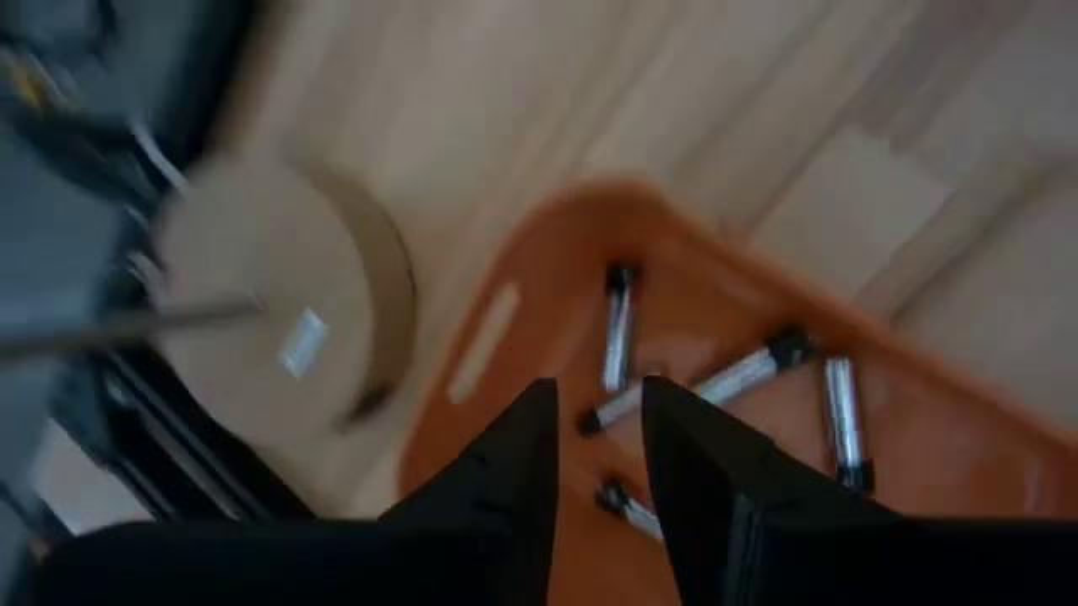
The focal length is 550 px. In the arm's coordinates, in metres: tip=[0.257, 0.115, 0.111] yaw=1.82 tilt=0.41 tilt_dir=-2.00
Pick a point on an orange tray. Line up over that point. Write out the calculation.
Orange tray: pixel (971, 462)
Spot straight below the gripper: (663, 329)
Gap right in the image ~ 0.105 m
Gap up in the image ~ -0.041 m
Image right, in the arm's axes = (cos(yaw), sin(yaw)) = (cos(1.82), sin(1.82)) = (-0.247, 0.969)
Image up, in the arm's axes = (-sin(yaw), cos(yaw)) = (-0.969, -0.247)
Move = gap right * image right + gap up * image up = 0.105 * (-0.247, 0.969) + (-0.041) * (-0.969, -0.247) = (0.014, 0.112) m
Target = tip + move = (0.257, 0.115) + (0.014, 0.112) = (0.271, 0.227) m
Distance to move = sqrt(0.014**2 + 0.112**2) = 0.113 m
Already lined up (within 0.02 m)? 0.113 >= 0.02, so no
